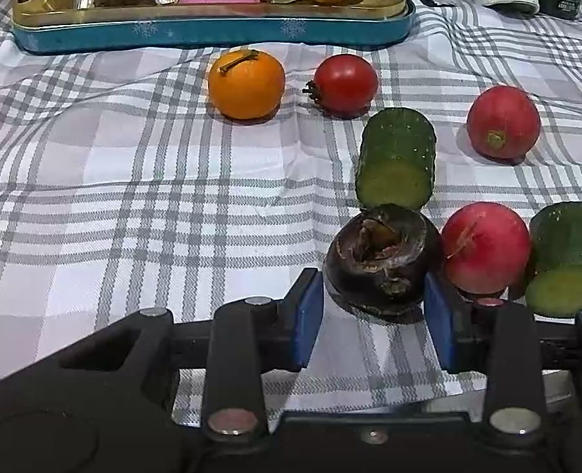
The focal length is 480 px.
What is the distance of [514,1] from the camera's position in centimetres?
36.3

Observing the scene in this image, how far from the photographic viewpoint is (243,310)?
0.338 feet

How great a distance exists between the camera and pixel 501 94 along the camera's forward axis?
0.227m

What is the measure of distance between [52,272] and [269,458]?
157 mm

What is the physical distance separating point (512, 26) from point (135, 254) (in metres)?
0.370

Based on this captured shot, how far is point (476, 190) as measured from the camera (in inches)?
8.96

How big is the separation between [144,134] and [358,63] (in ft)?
0.402

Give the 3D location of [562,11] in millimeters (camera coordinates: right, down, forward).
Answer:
(274, -227, 394)

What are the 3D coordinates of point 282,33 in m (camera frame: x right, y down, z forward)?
(-0.008, -0.132, 0.297)

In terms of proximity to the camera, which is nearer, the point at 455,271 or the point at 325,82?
the point at 455,271

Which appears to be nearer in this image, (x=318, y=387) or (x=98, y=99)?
(x=318, y=387)

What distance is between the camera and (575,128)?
0.263 meters

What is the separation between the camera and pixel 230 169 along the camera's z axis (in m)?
0.228

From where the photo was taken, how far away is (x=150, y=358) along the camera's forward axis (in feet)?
0.278

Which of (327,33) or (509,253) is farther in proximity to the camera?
(327,33)

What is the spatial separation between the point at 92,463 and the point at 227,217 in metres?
0.158

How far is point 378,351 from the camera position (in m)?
0.172
